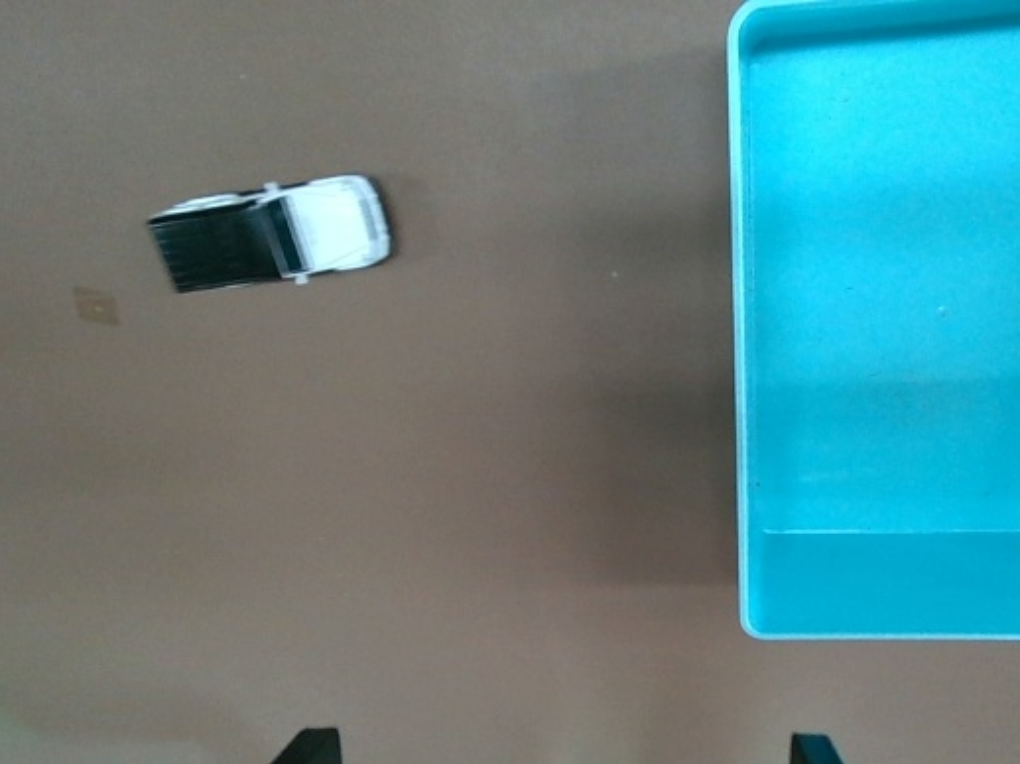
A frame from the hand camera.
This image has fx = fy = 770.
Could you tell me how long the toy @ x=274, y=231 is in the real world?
14.4 centimeters.
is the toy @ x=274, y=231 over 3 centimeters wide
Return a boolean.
True
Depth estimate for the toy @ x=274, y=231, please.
43.5 centimeters.
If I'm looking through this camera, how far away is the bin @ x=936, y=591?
45.4 centimeters.
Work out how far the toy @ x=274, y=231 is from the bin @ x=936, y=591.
44.1 centimeters.
